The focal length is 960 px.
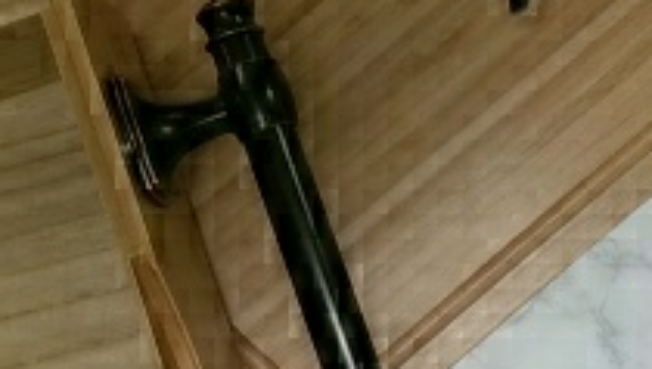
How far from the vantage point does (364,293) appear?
43.5 centimetres

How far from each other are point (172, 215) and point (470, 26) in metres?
0.163

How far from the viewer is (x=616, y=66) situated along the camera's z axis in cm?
43.7

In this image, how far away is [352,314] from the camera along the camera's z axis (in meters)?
0.368

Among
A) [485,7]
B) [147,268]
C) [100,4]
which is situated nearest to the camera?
[147,268]

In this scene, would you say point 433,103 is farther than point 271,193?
Yes

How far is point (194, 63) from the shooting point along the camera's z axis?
446mm

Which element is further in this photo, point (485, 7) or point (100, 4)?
point (485, 7)

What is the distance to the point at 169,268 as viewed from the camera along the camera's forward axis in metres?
0.355

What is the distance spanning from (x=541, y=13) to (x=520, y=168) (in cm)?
7.2

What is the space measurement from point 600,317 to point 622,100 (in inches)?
3.94

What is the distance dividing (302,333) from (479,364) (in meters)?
0.084

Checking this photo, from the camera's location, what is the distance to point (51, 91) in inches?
17.05

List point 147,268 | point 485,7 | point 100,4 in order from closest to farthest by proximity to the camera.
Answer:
1. point 147,268
2. point 100,4
3. point 485,7

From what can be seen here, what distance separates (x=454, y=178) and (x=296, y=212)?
0.100 meters

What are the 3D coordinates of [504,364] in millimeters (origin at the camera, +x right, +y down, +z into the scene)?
(83, 83, 447)

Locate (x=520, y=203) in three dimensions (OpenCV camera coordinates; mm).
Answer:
(88, 8, 436)

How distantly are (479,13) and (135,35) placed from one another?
161 mm

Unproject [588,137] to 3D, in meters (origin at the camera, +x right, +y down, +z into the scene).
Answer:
(0.119, -0.021, 0.436)

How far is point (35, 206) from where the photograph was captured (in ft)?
1.419

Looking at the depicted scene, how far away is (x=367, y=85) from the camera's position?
44.2 cm

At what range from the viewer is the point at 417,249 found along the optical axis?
0.436 metres

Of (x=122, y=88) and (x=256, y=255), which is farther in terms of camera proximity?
(x=256, y=255)
